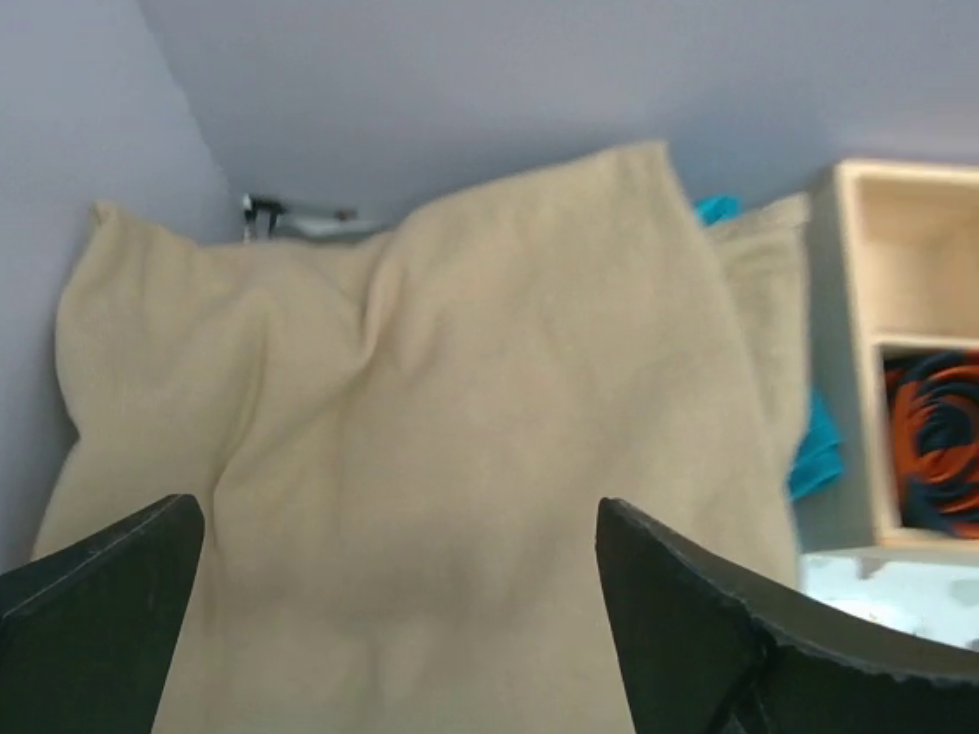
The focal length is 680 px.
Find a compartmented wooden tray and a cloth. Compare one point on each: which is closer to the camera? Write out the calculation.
Compartmented wooden tray: pixel (892, 237), depth ≈ 29.6 cm
Cloth: pixel (397, 416), depth ≈ 24.5 cm
Comparison: 24.5 < 29.6
Answer: cloth
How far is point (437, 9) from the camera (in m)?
0.224
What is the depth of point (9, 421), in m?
0.179
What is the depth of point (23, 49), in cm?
17.0
